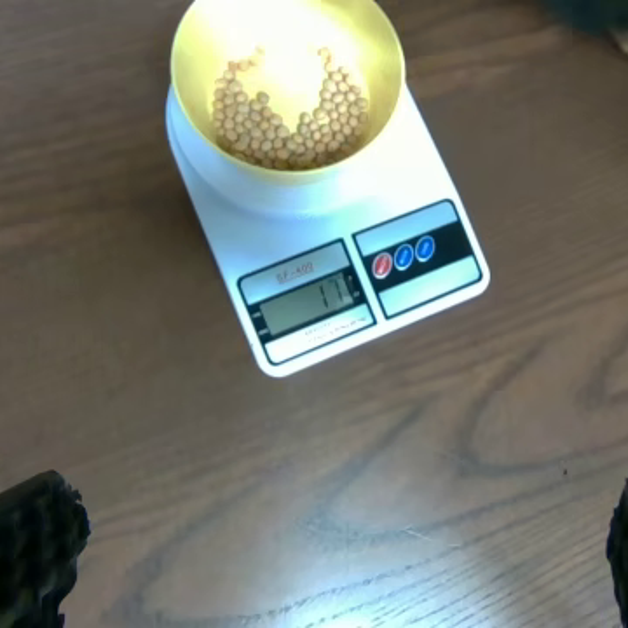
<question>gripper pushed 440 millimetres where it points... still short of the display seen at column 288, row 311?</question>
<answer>no</answer>
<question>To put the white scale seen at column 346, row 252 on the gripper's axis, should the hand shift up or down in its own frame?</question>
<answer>Go down.</answer>
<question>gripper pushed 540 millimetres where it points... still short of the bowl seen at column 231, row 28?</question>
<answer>no</answer>
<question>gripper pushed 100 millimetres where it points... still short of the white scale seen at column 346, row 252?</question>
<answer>yes</answer>
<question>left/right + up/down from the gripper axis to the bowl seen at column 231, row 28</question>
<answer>To line the gripper up with the bowl seen at column 231, row 28 in its own frame, it should move 6.8 centimetres left and 7.7 centimetres up.</answer>
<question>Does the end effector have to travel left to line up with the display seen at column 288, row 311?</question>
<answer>yes</answer>
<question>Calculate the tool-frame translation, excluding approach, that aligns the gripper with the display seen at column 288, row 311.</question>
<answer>The gripper should go 3.7 centimetres left and 7.1 centimetres down.</answer>
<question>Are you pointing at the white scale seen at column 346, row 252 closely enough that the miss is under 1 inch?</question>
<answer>no</answer>
